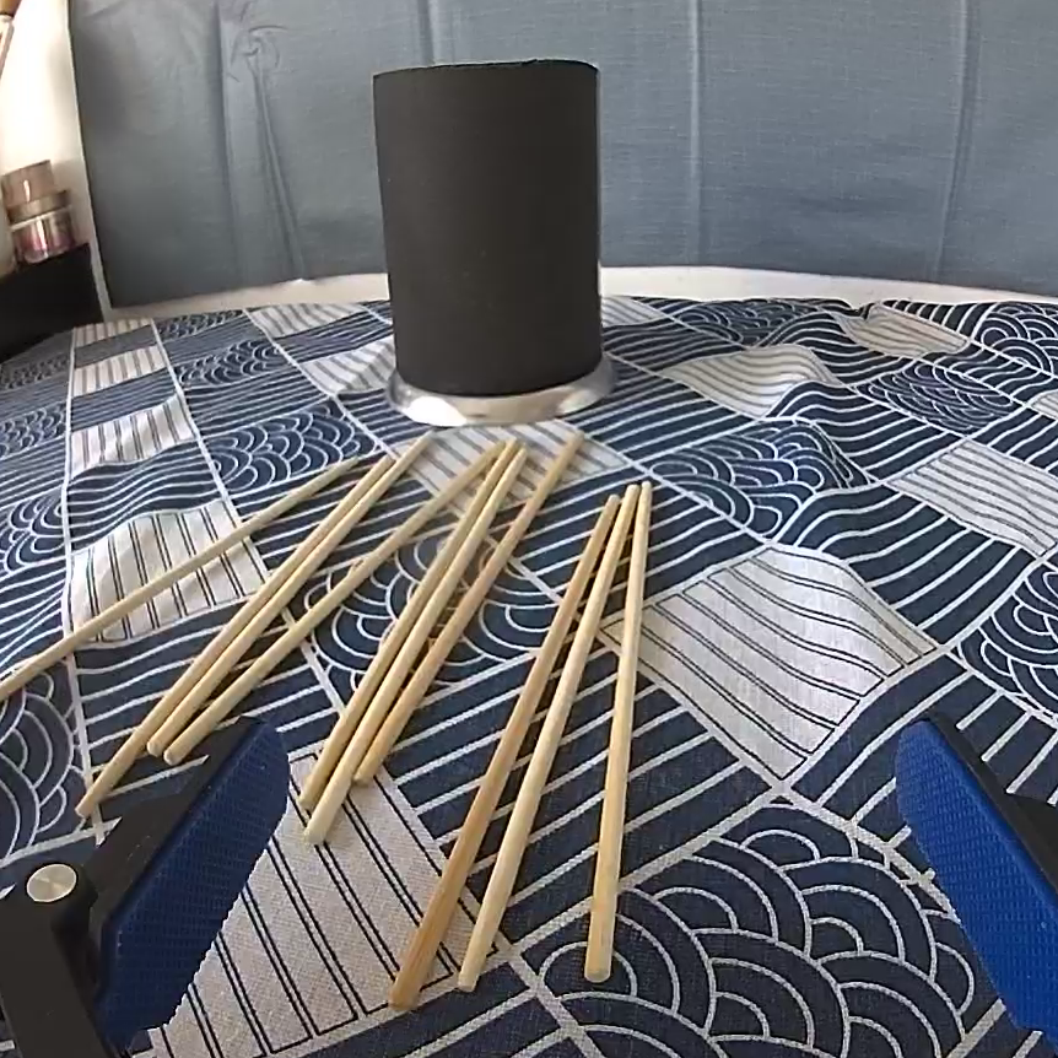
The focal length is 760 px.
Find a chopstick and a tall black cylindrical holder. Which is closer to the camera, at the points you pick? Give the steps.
Chopstick: at (642, 522), depth ≈ 26.0 cm
Tall black cylindrical holder: at (485, 151), depth ≈ 29.0 cm
Compare the depths: 26.0 < 29.0
Answer: chopstick
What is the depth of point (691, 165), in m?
0.529
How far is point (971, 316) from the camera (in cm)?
44.9
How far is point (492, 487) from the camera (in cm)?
28.8
